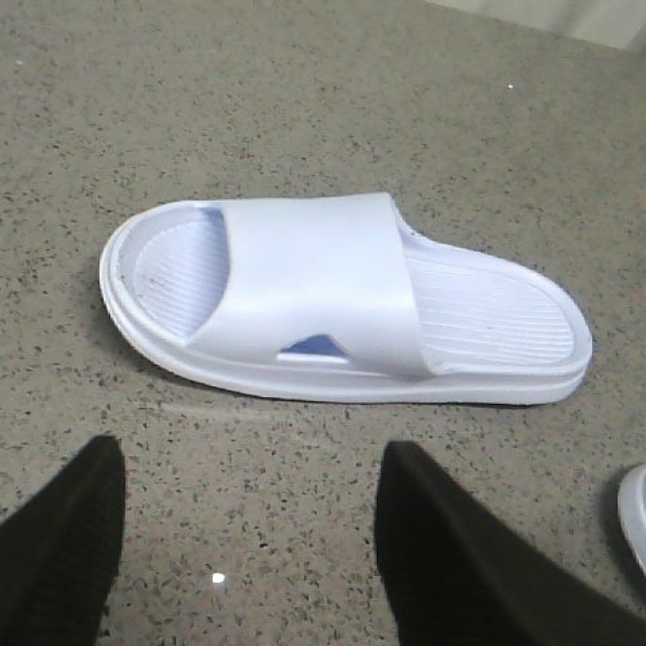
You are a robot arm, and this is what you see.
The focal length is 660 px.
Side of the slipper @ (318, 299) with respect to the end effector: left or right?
Right, I think.
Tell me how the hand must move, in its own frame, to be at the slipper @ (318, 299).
The gripper should go 0.027 m to the right, 0.022 m down and 0.149 m forward.
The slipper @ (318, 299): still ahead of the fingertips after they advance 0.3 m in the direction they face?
No
